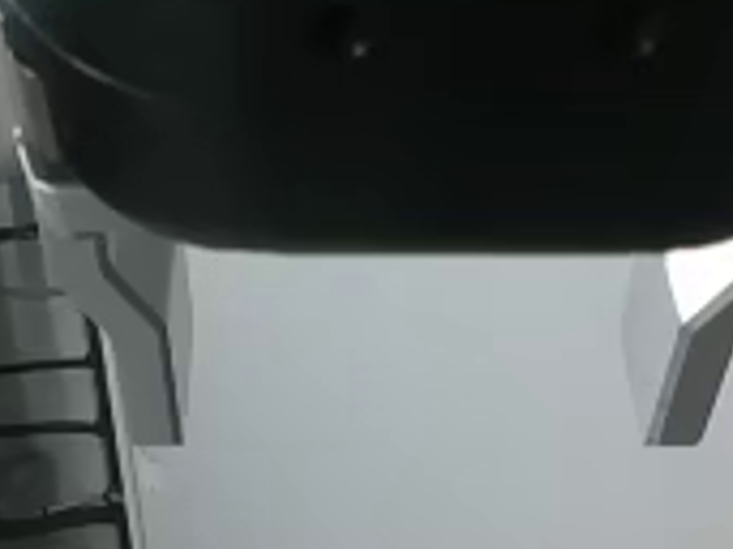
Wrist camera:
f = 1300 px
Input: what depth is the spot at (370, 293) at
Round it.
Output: It's roughly 1.48 m from the lens.
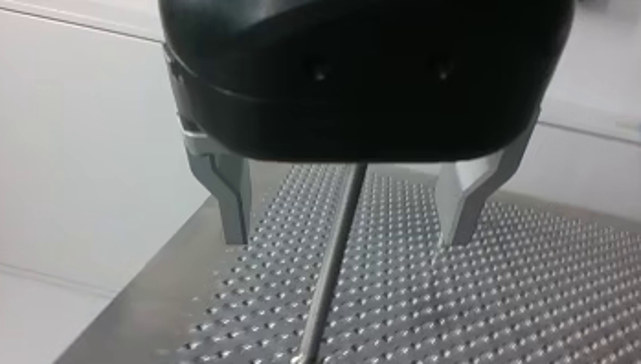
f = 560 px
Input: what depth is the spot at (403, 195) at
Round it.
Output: It's roughly 0.67 m from the lens.
